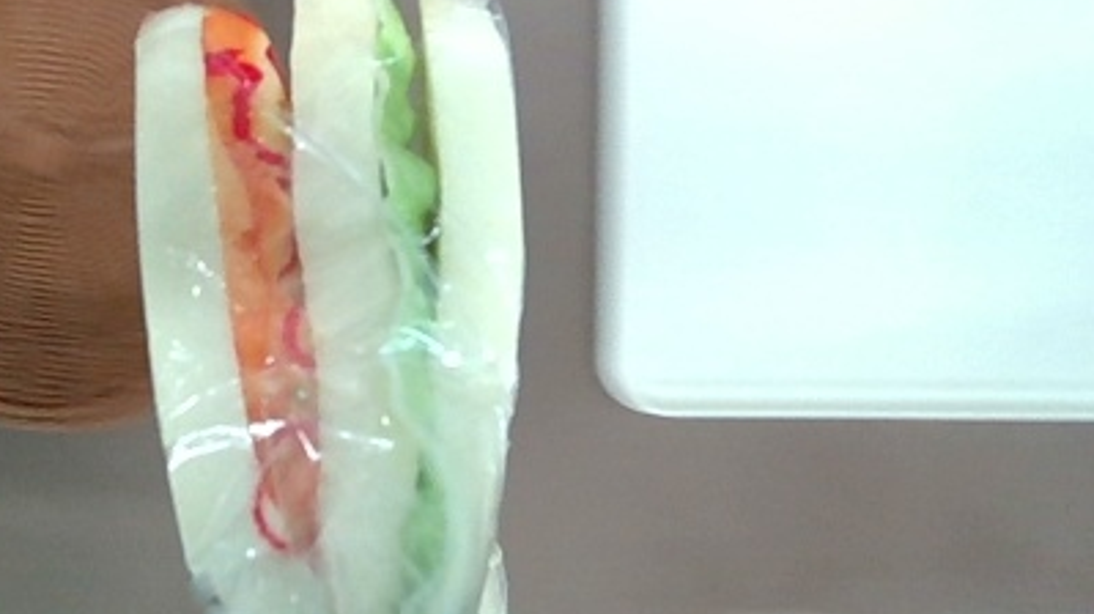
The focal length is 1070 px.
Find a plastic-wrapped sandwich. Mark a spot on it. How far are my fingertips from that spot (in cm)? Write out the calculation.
Where the fingertips would meet: at (372, 574), depth ≈ 16.3 cm
Plastic-wrapped sandwich: at (330, 226), depth ≈ 13.8 cm
Forward = object depth - fingertip depth = 13.8 - 16.3 = -2.5 cm
Right of the fingertips ≈ -0.4 cm
Down from the fingertips ≈ -5.3 cm
Straight-line distance = √(forward² + right² + down²) = √((-2.5)² + (-0.4)² + (-5.3)²) = 5.9 cm
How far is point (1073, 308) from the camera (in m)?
0.562
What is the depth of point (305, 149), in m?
0.143
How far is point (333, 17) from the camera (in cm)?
16.1
